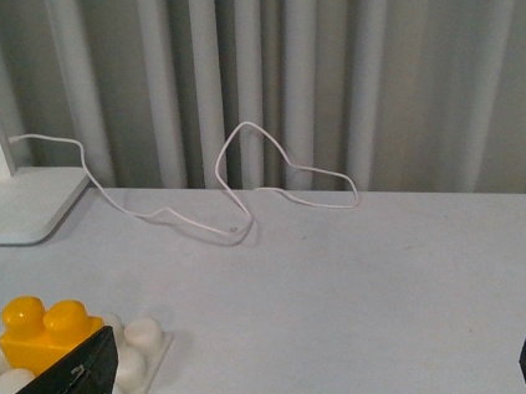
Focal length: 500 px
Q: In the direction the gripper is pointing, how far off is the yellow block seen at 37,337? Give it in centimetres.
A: 15.5 centimetres
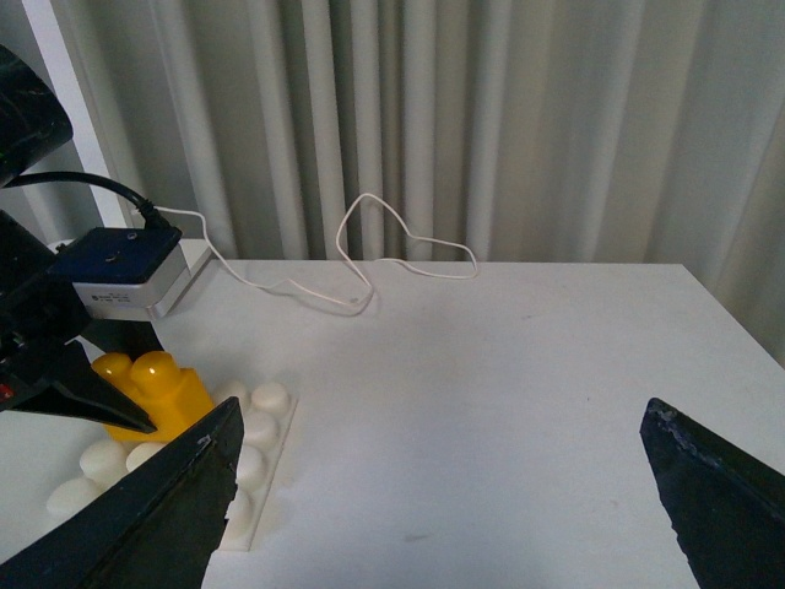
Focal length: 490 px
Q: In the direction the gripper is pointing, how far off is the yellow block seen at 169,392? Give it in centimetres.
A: 14.8 centimetres
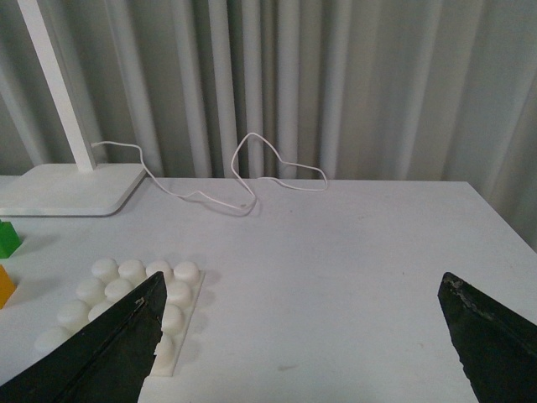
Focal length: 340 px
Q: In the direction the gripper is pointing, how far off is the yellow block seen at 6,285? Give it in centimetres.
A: 19.0 centimetres
